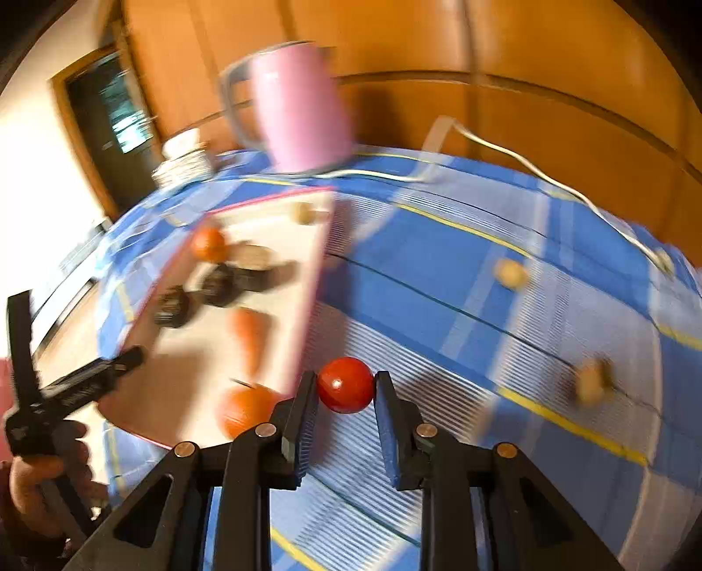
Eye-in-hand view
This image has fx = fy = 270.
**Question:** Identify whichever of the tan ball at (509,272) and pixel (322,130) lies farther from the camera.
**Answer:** pixel (322,130)

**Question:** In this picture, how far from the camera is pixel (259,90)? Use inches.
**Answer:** 12.1 inches

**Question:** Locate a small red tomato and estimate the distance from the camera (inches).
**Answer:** (345,384), 4.3 inches

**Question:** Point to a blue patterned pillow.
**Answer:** I'd need a view that shows the blue patterned pillow, and this one doesn't.

